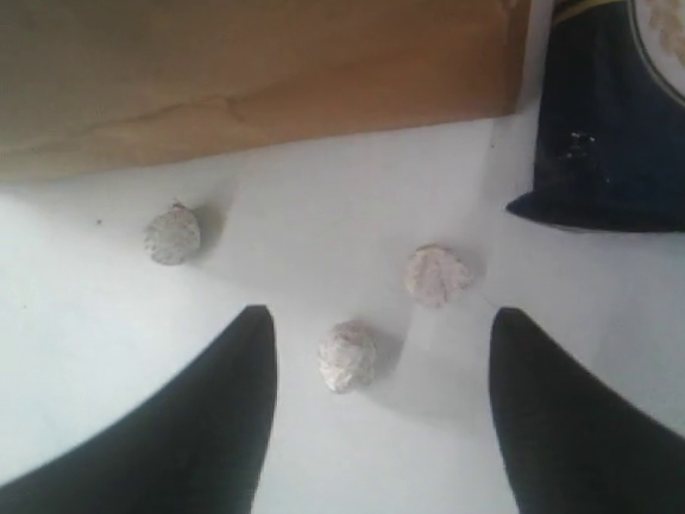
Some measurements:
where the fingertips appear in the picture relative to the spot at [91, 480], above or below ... above
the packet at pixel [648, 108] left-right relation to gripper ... right
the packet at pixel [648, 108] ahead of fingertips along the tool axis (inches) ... 2.0
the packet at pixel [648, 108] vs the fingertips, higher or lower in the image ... higher
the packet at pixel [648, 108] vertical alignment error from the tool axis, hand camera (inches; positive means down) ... -1.8
